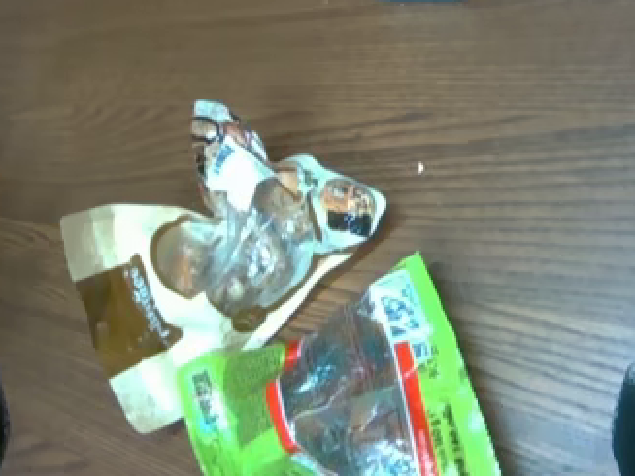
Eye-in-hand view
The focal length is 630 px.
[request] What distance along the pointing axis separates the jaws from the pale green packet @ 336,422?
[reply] 175 mm
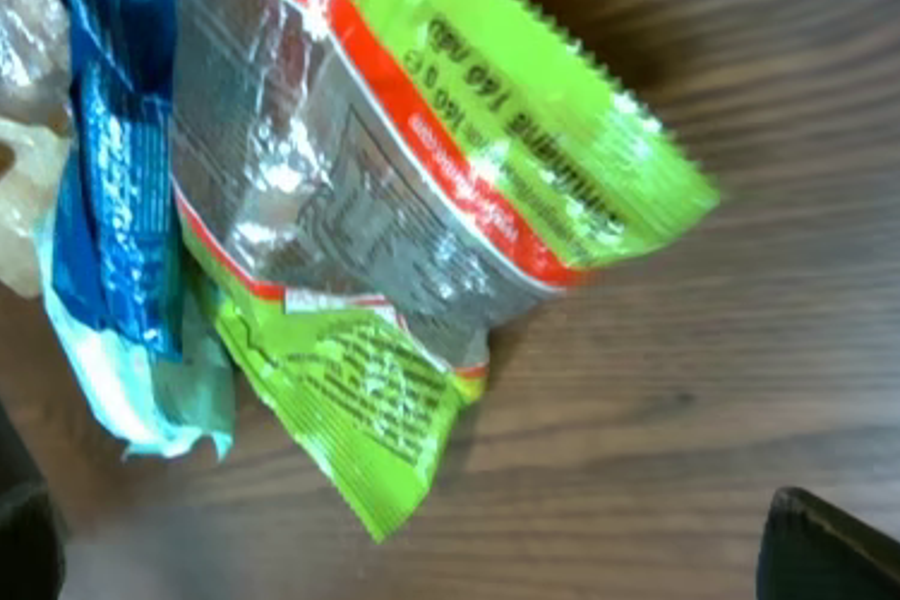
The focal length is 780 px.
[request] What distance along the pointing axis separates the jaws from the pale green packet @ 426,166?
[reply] 76 mm
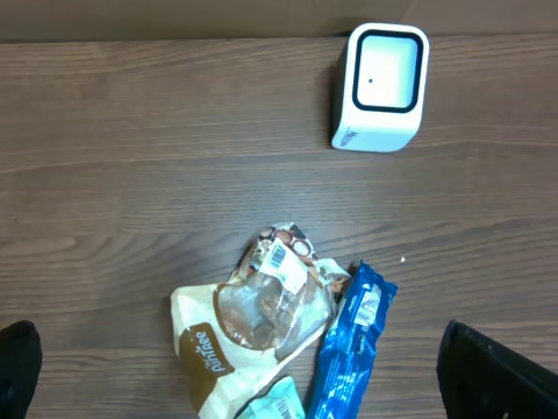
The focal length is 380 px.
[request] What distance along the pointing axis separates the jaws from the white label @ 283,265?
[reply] 263 mm
